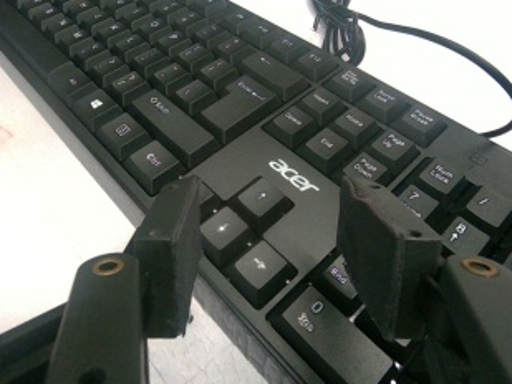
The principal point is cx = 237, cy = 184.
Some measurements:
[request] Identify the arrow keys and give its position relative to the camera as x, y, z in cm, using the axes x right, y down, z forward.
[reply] (-0.5, 1.6, 12.8)
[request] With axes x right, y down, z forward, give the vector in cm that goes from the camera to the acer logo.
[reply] (2.3, -0.3, 14.5)
